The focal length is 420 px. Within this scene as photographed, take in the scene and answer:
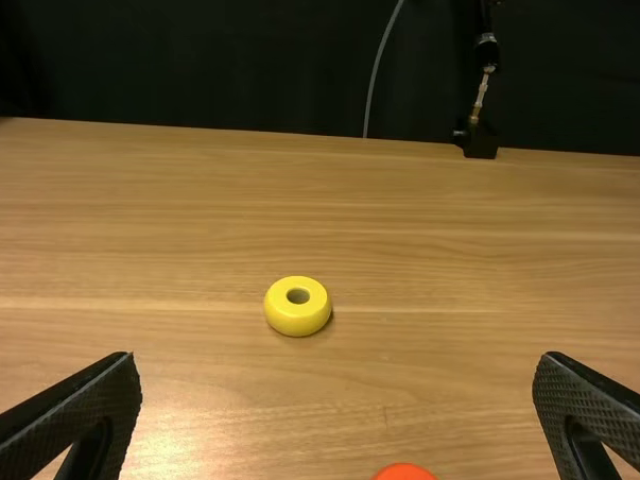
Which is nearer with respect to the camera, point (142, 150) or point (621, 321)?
point (621, 321)

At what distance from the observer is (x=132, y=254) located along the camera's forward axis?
1.152ft

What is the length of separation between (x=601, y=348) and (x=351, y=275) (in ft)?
0.64

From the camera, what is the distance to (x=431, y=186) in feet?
1.63

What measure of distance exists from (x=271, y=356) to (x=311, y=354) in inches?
1.06

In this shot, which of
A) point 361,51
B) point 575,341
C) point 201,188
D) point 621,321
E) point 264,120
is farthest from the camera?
point 264,120

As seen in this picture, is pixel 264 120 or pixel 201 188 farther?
pixel 264 120

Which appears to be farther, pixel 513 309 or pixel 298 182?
pixel 298 182

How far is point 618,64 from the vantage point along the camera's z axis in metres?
0.66

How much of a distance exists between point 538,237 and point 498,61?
284 millimetres

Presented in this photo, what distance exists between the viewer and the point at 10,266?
1.079 feet

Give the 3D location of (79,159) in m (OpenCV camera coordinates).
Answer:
(-0.280, -0.093, 0.485)

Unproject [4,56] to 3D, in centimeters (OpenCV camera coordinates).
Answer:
(-45.1, -26.2, 59.7)

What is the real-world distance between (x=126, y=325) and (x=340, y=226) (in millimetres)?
209

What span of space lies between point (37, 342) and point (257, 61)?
0.48 metres

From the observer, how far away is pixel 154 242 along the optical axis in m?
0.37

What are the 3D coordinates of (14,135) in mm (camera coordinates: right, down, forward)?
(-385, -132, 525)

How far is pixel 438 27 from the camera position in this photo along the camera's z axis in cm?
59.6

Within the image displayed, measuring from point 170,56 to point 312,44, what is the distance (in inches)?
8.23

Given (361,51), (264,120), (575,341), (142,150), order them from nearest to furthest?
1. (575,341)
2. (142,150)
3. (361,51)
4. (264,120)

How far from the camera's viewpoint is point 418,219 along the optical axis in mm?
434

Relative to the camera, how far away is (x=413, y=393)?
26.0 cm

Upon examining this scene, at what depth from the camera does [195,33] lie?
1.937ft
